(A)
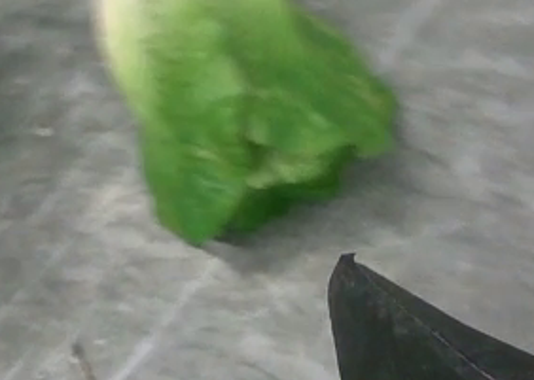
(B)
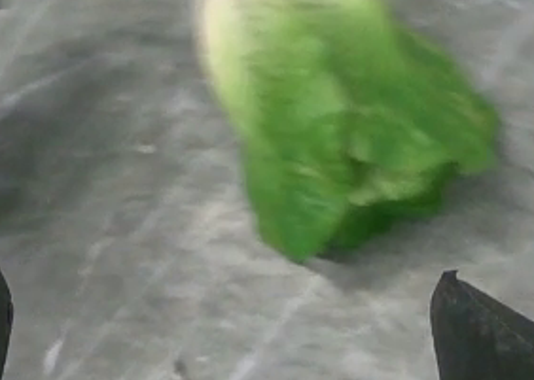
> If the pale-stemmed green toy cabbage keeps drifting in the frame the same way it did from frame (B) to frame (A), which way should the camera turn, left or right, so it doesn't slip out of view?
left
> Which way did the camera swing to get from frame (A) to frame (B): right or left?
left
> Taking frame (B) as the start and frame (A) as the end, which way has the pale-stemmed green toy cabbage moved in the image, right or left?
left
